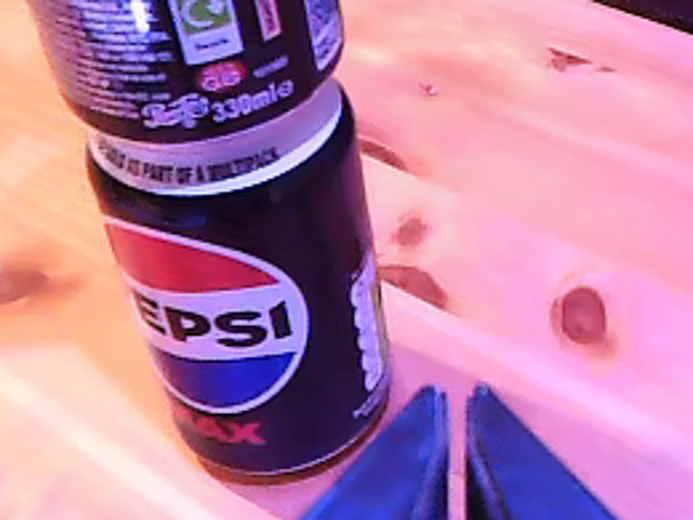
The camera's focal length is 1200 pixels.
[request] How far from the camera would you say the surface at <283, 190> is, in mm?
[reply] 272 mm
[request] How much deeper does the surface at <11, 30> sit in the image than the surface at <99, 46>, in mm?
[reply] 286 mm
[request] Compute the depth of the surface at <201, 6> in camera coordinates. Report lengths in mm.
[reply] 233 mm
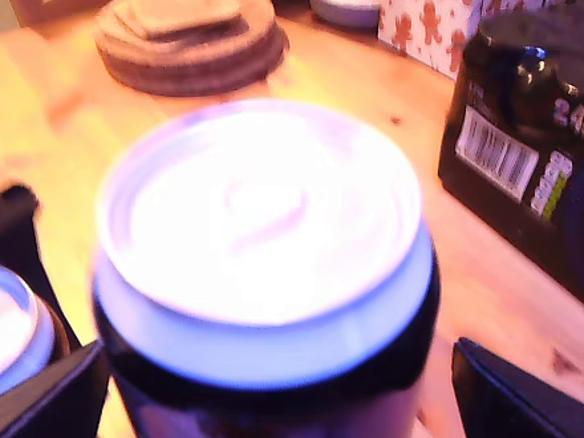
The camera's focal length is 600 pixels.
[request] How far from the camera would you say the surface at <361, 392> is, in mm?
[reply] 94 mm
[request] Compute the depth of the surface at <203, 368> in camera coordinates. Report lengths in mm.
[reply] 88 mm
